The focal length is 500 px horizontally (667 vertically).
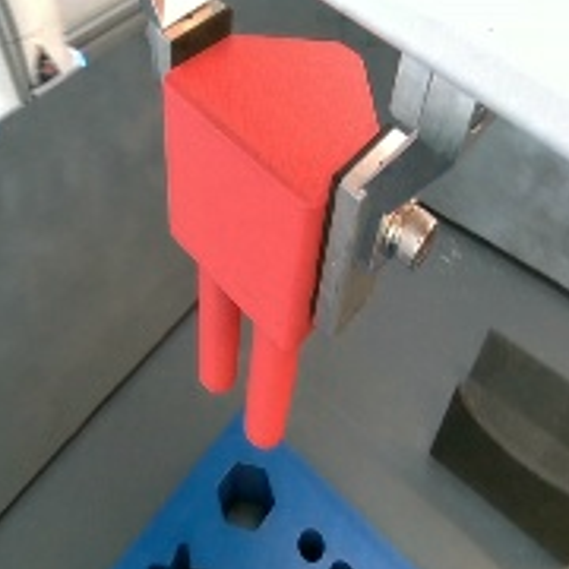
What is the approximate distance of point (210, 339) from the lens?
0.594ft

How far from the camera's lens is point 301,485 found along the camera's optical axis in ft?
1.213

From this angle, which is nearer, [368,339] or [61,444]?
[61,444]

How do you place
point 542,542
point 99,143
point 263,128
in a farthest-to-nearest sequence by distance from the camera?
point 99,143
point 542,542
point 263,128

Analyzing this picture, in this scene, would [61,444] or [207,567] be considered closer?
[207,567]

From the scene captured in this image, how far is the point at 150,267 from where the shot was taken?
0.488 m

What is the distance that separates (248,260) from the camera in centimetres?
13.3

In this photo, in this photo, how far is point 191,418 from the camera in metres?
0.451

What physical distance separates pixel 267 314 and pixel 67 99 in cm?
38.8

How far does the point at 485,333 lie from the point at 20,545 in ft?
1.523

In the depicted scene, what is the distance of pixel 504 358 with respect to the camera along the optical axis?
1.562 ft

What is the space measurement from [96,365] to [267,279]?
1.191 ft

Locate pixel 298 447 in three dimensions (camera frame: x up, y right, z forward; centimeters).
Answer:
(-11.0, 1.2, 44.3)

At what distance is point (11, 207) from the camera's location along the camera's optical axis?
40.4cm

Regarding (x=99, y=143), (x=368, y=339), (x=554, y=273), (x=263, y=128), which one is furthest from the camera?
(x=554, y=273)

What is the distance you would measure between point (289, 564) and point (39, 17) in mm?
493

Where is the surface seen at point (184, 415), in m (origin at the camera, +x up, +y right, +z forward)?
(-0.092, -0.093, 0.453)

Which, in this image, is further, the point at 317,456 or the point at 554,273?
the point at 554,273

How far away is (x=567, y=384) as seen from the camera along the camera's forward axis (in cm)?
45.5

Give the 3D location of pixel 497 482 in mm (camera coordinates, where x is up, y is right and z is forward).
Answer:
(-120, 171, 410)

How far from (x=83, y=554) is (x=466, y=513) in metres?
0.317

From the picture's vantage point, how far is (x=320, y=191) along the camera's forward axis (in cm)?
11.6

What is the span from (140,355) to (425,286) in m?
0.310
